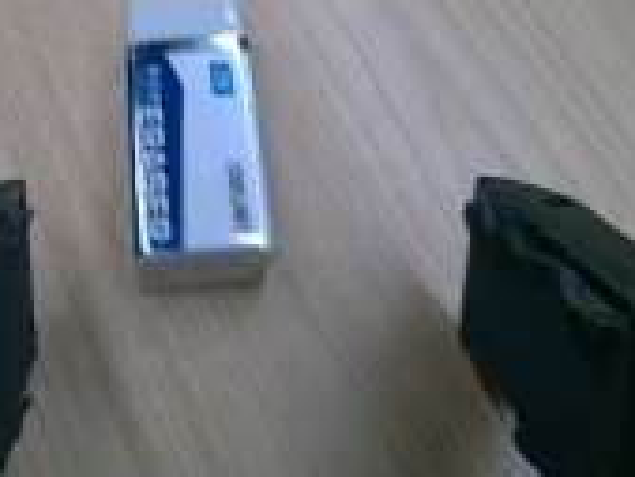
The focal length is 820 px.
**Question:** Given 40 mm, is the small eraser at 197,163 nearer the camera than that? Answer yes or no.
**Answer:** No

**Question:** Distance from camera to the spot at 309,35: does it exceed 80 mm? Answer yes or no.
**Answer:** Yes

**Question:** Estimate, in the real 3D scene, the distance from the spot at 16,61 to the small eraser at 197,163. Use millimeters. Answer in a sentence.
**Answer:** Measured point to point, the spot at 16,61 and the small eraser at 197,163 are 39 mm apart.

